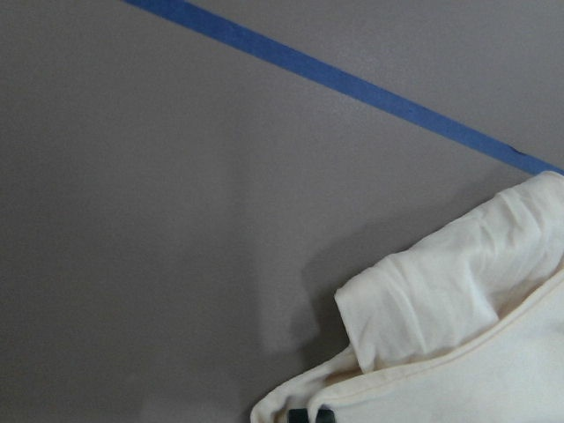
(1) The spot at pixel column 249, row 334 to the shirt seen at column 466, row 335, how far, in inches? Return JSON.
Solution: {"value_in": 3.6}
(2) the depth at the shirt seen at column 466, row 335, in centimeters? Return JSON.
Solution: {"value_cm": 17.4}
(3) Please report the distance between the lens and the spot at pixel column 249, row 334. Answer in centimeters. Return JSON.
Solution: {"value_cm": 16.2}
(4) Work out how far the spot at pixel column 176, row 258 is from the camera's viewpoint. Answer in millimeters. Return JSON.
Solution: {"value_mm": 154}
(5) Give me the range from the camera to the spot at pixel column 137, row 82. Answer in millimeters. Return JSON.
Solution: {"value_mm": 152}
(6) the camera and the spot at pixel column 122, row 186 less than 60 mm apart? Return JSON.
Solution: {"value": false}
